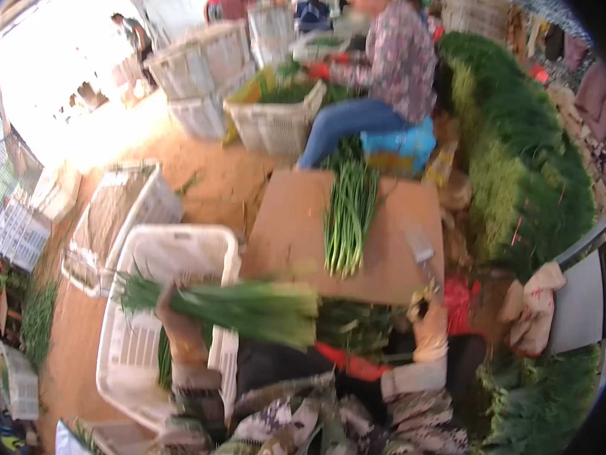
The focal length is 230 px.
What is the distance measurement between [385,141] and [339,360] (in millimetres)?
875

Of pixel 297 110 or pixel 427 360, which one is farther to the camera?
pixel 297 110

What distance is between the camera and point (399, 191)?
2.386ft

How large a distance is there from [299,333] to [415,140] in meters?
0.943

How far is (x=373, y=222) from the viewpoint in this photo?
0.683 metres

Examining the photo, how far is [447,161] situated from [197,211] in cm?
132.0

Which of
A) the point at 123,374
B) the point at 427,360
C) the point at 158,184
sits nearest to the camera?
the point at 427,360

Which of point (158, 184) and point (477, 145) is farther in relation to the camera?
point (477, 145)

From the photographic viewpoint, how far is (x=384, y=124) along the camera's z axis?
870 millimetres

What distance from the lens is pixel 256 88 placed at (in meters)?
1.240

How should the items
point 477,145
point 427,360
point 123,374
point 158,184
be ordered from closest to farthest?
1. point 427,360
2. point 123,374
3. point 158,184
4. point 477,145

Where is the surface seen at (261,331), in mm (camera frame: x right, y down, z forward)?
(-73, 189, 390)

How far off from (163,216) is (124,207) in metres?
0.233

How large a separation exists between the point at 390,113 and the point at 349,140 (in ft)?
0.966

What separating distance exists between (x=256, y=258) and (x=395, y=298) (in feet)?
1.382

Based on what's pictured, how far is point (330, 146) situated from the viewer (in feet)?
2.998

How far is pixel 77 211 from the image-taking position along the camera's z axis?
134.2 cm

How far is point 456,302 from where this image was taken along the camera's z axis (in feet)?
2.512

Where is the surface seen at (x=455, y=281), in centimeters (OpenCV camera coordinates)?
(63.3, 22.2, 79.8)

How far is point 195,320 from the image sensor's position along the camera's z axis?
372 millimetres

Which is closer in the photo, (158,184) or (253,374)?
(253,374)

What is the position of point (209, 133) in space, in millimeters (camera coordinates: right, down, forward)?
(-637, -658, 1435)

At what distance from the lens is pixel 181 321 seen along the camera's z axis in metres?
0.350
